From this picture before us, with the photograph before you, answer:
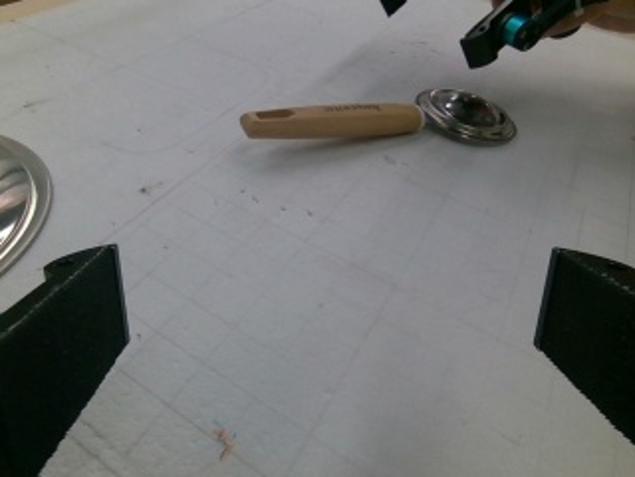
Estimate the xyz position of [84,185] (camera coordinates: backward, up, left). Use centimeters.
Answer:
(-22.1, 2.8, 12.5)

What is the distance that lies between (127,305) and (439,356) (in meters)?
0.131

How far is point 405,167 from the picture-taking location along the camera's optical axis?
0.268 meters

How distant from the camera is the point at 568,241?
0.242 meters

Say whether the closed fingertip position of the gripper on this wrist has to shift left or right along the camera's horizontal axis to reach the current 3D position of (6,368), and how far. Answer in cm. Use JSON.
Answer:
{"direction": "left", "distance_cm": 4.4}

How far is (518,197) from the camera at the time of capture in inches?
10.36

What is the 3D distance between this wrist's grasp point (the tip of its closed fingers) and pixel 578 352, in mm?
58

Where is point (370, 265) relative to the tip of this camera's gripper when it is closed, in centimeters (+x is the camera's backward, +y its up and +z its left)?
(-9.6, -0.5, -2.3)

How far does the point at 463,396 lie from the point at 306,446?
6.4 centimetres

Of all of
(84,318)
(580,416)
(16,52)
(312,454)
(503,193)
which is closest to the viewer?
(84,318)

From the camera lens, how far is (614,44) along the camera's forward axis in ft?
1.562

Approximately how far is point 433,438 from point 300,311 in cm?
7.0

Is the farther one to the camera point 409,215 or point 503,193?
point 503,193

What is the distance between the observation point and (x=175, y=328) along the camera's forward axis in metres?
0.171

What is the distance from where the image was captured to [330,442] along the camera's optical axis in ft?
0.492

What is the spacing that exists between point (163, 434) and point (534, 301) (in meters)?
0.171

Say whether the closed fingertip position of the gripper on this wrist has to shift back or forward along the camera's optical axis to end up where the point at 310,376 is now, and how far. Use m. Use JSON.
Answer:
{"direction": "forward", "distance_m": 0.052}

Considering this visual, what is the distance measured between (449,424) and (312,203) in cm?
12.5

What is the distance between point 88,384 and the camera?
0.077 metres

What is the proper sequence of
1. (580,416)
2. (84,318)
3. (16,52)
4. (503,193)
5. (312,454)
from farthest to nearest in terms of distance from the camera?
(16,52), (503,193), (580,416), (312,454), (84,318)

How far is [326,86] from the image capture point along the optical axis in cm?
32.9

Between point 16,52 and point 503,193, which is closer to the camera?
point 503,193

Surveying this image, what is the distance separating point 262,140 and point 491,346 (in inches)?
6.84

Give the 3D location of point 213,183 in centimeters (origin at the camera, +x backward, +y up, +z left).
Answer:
(-23.6, 3.0, 5.8)

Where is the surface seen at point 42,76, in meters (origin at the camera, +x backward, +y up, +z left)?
(-0.291, 0.115, 0.195)

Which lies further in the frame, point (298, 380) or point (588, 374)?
point (298, 380)

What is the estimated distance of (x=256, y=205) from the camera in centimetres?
22.8
